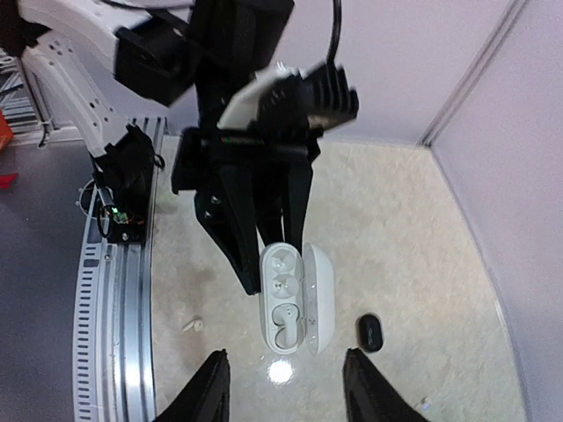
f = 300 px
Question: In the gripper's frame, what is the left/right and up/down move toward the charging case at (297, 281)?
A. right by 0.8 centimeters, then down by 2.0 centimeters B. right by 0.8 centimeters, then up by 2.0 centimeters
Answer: A

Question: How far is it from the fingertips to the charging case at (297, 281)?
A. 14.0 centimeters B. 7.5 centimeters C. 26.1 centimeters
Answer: B

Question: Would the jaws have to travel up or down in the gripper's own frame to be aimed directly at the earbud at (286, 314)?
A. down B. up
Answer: A

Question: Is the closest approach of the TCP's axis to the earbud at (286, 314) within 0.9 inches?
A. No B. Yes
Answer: A

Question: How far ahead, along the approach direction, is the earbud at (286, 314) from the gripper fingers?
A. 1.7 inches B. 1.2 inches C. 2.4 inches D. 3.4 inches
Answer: C

